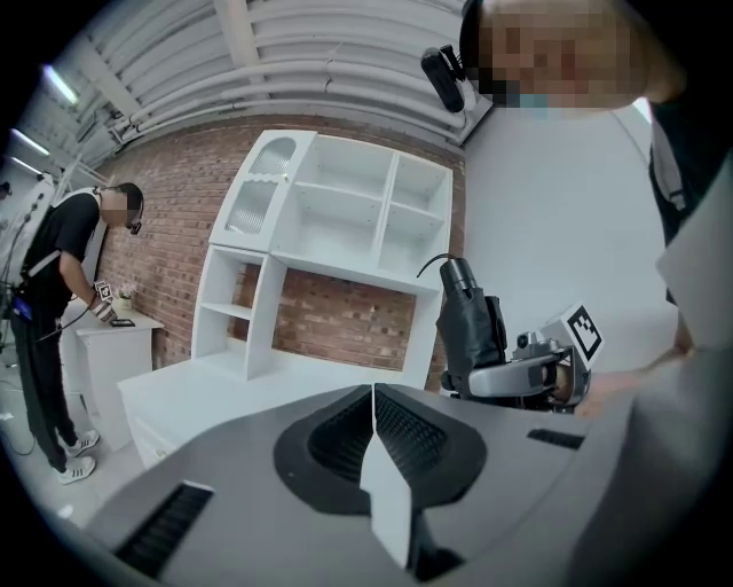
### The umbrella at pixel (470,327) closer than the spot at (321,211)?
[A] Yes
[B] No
[A]

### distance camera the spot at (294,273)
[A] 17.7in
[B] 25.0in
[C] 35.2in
[C]

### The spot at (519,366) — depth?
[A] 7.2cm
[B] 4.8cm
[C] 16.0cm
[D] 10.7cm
[D]

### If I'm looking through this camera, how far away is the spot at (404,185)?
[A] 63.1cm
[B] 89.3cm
[B]

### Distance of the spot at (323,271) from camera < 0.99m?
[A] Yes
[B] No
[A]

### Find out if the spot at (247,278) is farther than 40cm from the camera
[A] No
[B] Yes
[B]

